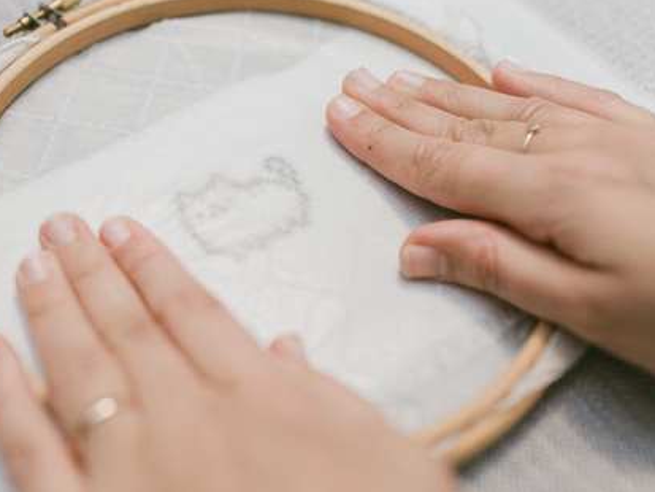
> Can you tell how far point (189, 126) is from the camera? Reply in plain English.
Relative to the camera, point (189, 126) sits at a depth of 25 cm.
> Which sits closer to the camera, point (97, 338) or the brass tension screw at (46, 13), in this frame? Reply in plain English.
Between point (97, 338) and the brass tension screw at (46, 13), the lens is nearest to point (97, 338).
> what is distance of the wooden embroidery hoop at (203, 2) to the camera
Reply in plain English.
The range from the camera to the wooden embroidery hoop at (203, 2) is 28 cm.
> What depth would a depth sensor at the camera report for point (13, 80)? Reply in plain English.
The distance between the lens and point (13, 80) is 25 cm.
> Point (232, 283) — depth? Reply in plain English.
The distance from the camera to point (232, 283) is 22 cm.
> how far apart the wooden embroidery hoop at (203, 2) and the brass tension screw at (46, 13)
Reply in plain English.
The actual distance between the wooden embroidery hoop at (203, 2) and the brass tension screw at (46, 13) is close to 6 cm.
